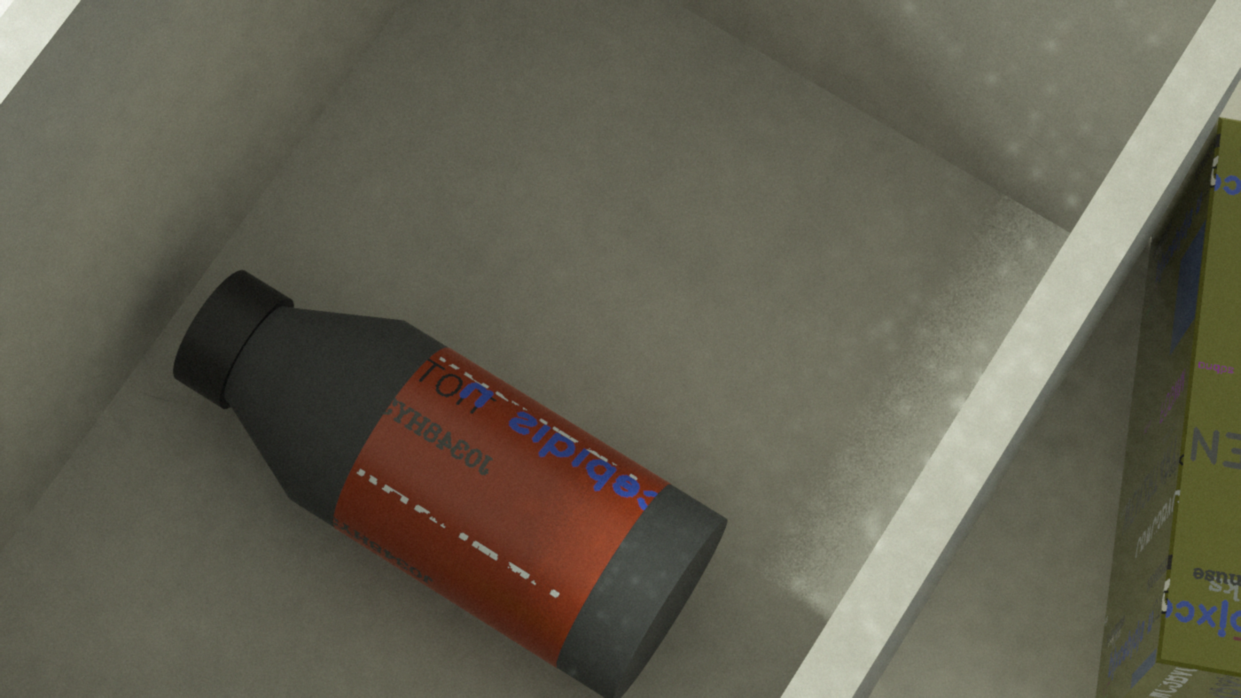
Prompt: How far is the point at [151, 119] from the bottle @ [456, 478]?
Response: About 0.103 meters.

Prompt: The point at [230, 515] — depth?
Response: About 0.677 meters.

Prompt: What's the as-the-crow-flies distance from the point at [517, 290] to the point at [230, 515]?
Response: About 0.088 meters.

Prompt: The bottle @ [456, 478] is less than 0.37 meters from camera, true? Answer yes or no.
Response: No.

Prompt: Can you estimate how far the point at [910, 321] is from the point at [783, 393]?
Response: About 0.037 meters.

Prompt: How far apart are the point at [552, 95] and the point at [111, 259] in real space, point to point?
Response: About 0.134 meters.

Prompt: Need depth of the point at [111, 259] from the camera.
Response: About 0.630 meters.

